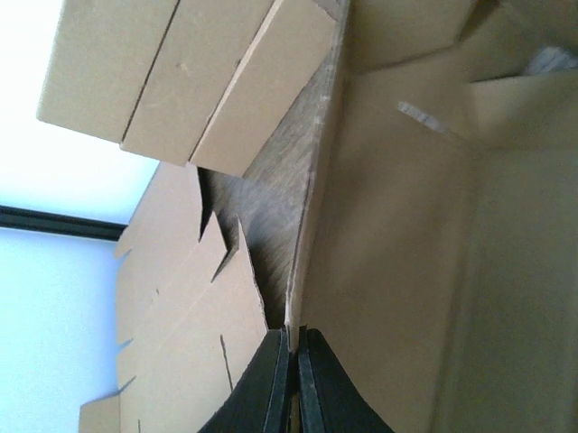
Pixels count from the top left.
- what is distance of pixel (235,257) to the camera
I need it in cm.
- 36.4 cm
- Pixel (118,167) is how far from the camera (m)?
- 0.653 m
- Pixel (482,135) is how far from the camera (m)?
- 0.176 m
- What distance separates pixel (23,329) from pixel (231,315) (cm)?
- 43.8 cm
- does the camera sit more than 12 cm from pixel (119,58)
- Yes
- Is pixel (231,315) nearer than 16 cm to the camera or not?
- No
